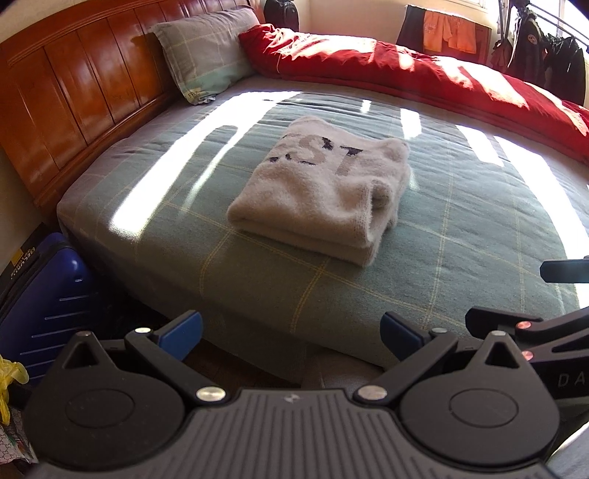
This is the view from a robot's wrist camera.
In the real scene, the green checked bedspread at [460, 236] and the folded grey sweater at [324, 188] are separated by 9.7 in, point to point.
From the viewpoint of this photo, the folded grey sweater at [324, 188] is 14.0 in away.
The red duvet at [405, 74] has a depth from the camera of 29.5 in.
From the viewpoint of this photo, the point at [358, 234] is 11.8 in away.
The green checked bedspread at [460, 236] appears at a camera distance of 15.4 in.
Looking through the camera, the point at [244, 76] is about 39.6 in away.
